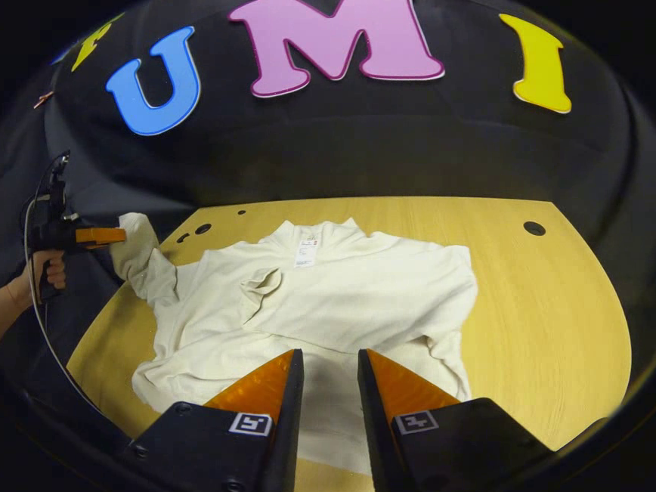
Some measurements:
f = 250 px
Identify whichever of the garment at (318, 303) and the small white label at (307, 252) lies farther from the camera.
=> The small white label.
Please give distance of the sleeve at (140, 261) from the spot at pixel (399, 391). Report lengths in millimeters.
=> Approximately 579 mm.
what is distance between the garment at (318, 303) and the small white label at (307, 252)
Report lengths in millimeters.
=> Approximately 142 mm.
